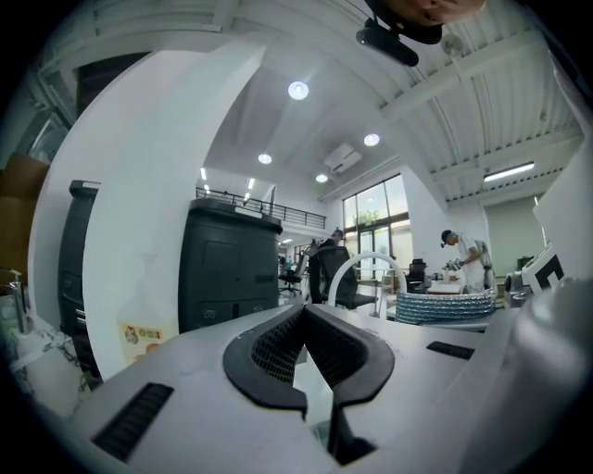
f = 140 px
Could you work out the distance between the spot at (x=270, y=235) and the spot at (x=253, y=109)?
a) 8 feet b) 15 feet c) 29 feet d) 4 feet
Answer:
b
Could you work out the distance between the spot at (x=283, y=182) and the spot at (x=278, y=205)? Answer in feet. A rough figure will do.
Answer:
3 feet
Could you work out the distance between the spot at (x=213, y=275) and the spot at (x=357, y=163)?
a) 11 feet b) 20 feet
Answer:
b
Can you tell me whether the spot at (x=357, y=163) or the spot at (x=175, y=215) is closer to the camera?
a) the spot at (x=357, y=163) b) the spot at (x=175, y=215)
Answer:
b
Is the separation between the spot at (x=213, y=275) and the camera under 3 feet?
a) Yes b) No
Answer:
a
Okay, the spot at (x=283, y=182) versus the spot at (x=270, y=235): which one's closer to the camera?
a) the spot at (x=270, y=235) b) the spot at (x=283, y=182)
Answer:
a
